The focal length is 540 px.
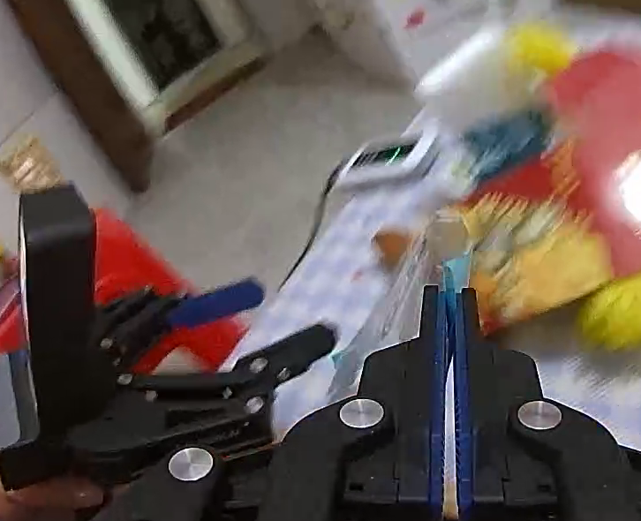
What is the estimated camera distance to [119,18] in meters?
3.23

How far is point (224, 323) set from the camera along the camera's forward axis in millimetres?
788

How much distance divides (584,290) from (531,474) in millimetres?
196

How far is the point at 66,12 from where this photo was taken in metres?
2.48

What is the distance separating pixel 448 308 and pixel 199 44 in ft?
12.41

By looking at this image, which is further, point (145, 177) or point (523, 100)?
point (145, 177)

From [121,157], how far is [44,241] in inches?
108.33

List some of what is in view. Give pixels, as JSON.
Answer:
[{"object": "clear plastic wrapper", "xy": [414, 279]}]

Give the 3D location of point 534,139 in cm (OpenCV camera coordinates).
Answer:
(13.6, -7.7, 32.3)

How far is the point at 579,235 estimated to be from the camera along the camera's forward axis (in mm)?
245

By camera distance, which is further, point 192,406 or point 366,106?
point 366,106

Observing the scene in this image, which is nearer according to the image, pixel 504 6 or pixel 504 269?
pixel 504 269

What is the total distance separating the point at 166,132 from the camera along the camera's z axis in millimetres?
3645

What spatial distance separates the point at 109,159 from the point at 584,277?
2804 millimetres

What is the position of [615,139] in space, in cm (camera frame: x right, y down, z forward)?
(15.2, -6.1, 24.7)

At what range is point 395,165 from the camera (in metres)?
0.49

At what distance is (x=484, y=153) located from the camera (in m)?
0.34

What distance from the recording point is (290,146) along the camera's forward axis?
6.854 ft
